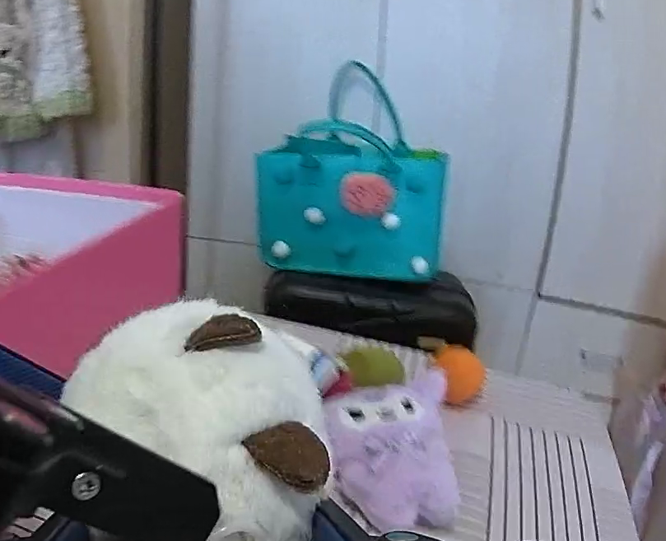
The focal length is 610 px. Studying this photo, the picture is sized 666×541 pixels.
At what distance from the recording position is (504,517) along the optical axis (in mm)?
322

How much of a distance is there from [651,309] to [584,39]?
0.52 meters

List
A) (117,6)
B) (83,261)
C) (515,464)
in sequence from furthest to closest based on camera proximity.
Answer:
(117,6), (515,464), (83,261)

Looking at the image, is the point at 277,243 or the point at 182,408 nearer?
the point at 182,408

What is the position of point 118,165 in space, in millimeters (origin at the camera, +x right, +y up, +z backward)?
(-466, 244, -1308)

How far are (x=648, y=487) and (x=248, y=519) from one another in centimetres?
117.2

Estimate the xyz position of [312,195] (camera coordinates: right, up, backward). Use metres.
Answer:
(-0.030, 0.118, -0.970)

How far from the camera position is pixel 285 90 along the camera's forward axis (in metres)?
1.10

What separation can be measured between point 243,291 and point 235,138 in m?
0.31

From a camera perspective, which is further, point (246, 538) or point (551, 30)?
point (551, 30)

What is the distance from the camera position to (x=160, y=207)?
1.407 ft

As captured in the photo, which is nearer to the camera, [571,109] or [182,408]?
[182,408]

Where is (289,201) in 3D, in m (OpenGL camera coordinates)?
(-0.067, 0.110, -0.975)

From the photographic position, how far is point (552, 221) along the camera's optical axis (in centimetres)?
110.7

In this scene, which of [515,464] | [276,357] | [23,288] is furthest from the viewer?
[515,464]

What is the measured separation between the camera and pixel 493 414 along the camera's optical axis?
431 mm

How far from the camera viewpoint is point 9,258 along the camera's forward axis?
0.43 meters

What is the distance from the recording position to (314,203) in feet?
3.19

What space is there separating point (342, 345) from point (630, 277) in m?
0.85

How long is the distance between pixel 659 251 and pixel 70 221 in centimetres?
105.5

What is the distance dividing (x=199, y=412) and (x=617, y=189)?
1.12m

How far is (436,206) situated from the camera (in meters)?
0.96

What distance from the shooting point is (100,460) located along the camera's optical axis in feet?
0.30
